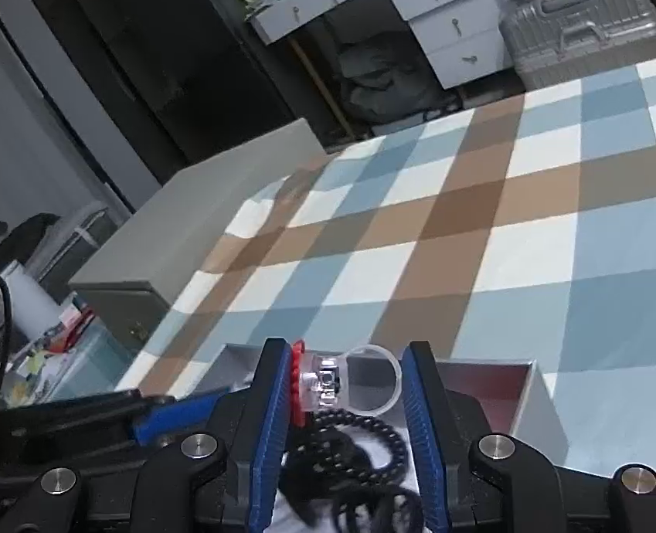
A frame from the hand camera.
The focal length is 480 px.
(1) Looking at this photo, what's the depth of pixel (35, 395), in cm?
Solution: ~85.0 cm
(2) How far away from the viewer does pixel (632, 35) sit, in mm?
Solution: ~993 mm
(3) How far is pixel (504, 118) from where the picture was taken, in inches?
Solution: ~17.3 in
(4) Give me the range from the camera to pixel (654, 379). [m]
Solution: ~0.169 m
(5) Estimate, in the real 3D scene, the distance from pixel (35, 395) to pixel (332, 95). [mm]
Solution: ~1721 mm
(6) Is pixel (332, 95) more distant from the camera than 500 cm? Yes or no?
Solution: No
